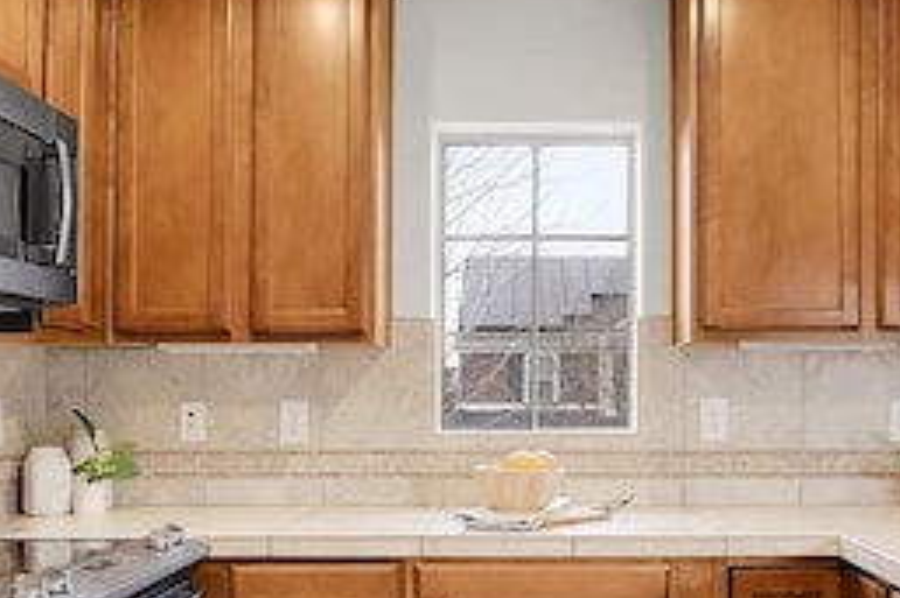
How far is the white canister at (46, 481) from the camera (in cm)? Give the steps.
Endpoints: (46, 444), (46, 517)
Actual span ≈ 19.0 cm
Apparent span = 517 - 444 = 73 px
Focal length ≈ 1080 px
Depth = focal length * actual span / apparent span = 1080 * 19.0 / 73 = 281.1 cm
